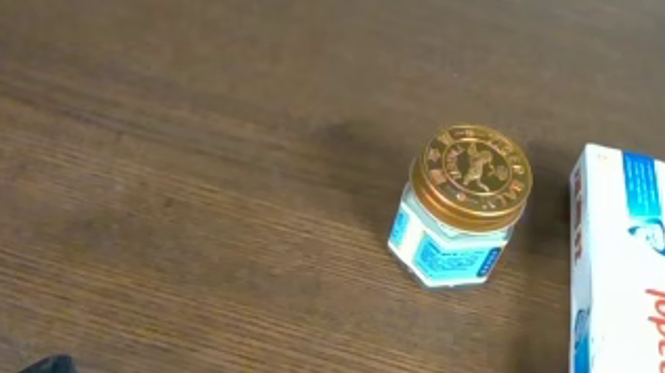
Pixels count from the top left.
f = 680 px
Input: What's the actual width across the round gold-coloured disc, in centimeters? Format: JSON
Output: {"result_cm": 3.7}
